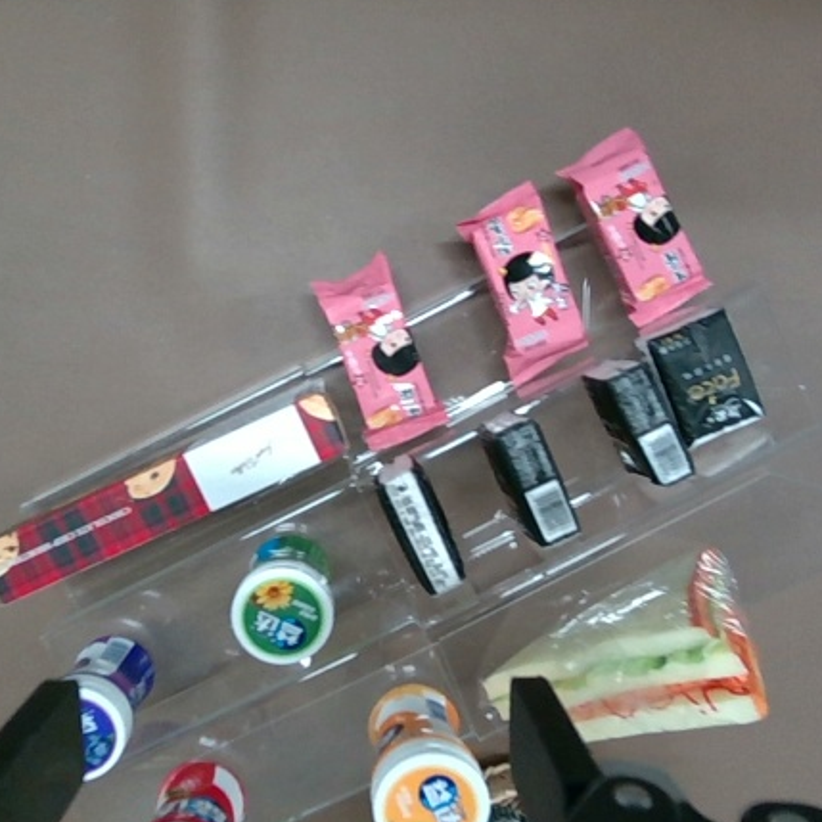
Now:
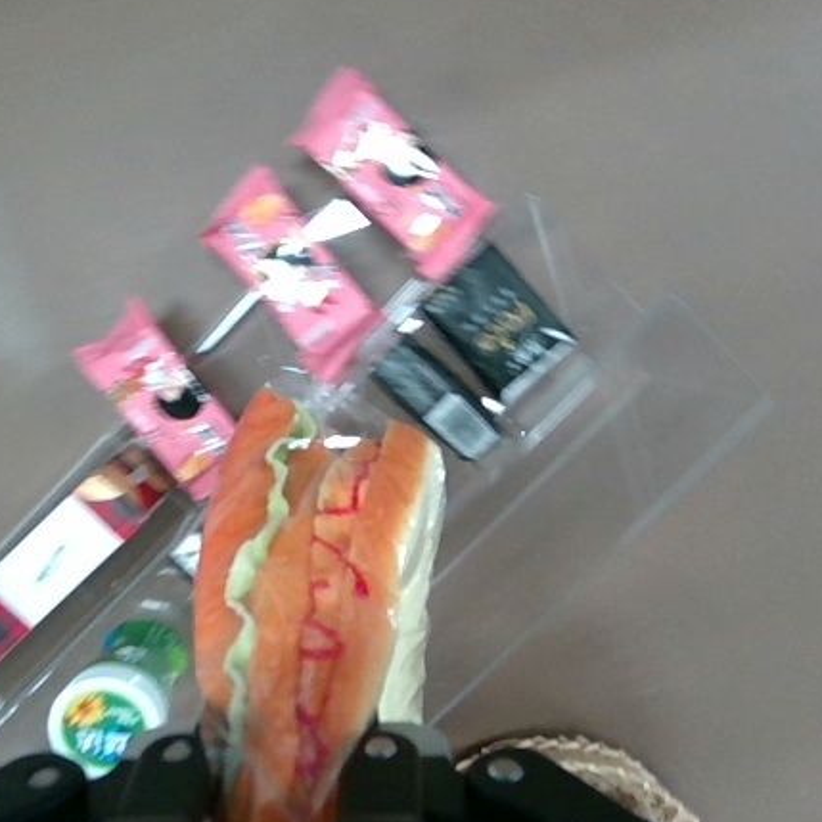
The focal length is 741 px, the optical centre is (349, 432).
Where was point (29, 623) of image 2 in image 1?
[210, 507]
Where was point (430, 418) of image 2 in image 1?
[642, 440]
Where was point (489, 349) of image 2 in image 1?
[696, 399]
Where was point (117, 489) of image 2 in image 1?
[331, 414]
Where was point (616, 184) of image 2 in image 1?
[795, 302]
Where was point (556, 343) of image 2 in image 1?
[751, 414]
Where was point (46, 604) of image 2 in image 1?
[232, 495]
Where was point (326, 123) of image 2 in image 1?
[602, 169]
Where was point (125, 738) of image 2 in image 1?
[300, 636]
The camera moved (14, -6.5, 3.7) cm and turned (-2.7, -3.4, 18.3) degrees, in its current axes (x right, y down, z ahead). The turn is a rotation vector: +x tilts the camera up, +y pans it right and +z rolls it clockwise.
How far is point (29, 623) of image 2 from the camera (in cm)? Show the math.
In image 1: (210, 507)
Lens distortion: small
Corrected for the turn = (210, 507) rotated by (2.7, 3.4, -18.3) degrees = (279, 504)
Parallax in x = 279 - 29 = 250 px
Pixels from centre = 279 - 349 = -70 px
Depth = (focal length * move right - pixels from centre * move ahead) / parallax = (741 * 14 - (-70) * 3.7) / 250 = (10374 - (-259)) / 250 = 10633 / 250 = 42.5 cm
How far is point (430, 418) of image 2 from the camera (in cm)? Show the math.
In image 1: (642, 440)
Lens distortion: small
Corrected for the turn = (642, 440) rotated by (2.7, 3.4, -18.3) degrees = (676, 303)
Parallax in x = 676 - 430 = 246 px
Pixels from centre = 676 - 349 = 327 px
Depth = (focal length * move right - pixels from centre * move ahead) / parallax = (741 * 14 - 327 * 3.7) / 246 = (10374 - 1209.9) / 246 = 9164.1 / 246 = 37.3 cm
